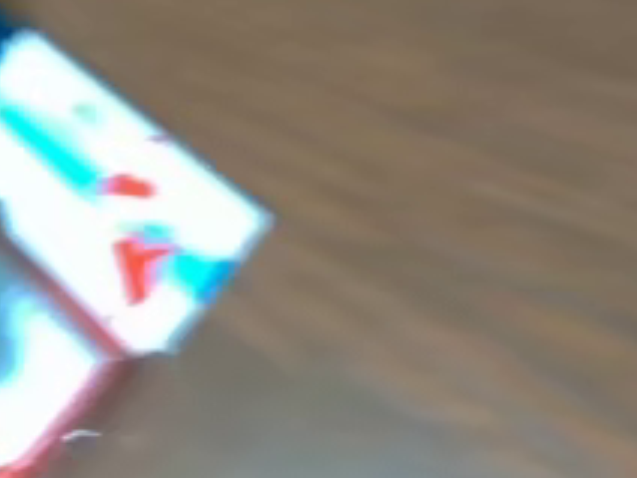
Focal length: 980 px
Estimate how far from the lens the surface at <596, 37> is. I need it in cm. Approx. 32.3cm
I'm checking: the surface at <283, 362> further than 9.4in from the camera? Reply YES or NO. YES
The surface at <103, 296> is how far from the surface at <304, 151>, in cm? Approx. 9.4cm
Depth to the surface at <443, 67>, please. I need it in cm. Approx. 34.3cm
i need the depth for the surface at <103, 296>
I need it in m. Approx. 0.369m
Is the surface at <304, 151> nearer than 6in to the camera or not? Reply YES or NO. NO
